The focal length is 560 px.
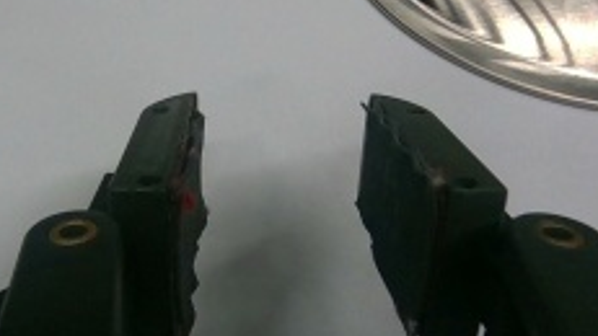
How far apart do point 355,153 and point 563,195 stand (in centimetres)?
4.9

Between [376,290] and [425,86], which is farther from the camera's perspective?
[425,86]

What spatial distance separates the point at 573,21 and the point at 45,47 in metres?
0.151

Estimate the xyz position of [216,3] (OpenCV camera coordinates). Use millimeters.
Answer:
(-25, -50, 166)

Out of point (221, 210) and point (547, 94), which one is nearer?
point (221, 210)

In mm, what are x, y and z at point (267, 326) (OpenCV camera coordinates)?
(-7, 32, 115)

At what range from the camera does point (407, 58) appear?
0.161 metres

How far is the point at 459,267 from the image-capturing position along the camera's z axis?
0.074 metres

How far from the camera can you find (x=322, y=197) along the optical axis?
0.435 feet

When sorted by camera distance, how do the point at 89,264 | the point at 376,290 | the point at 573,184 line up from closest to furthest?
the point at 89,264 < the point at 376,290 < the point at 573,184

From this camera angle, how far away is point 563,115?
0.156m

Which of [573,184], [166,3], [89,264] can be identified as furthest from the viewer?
[166,3]

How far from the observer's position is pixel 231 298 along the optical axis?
11.7 centimetres

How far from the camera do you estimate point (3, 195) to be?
122 millimetres

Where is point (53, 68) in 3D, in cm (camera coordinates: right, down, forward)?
(-6.7, -2.7, 14.5)

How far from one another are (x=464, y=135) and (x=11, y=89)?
0.118m

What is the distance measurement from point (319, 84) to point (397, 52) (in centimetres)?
2.6

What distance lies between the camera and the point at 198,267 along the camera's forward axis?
0.391 feet

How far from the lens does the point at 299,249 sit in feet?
0.409

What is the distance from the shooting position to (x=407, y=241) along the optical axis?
8.0cm

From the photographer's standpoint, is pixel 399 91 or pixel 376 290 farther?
pixel 399 91

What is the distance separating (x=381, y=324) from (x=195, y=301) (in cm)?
3.8

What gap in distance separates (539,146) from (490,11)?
0.045m
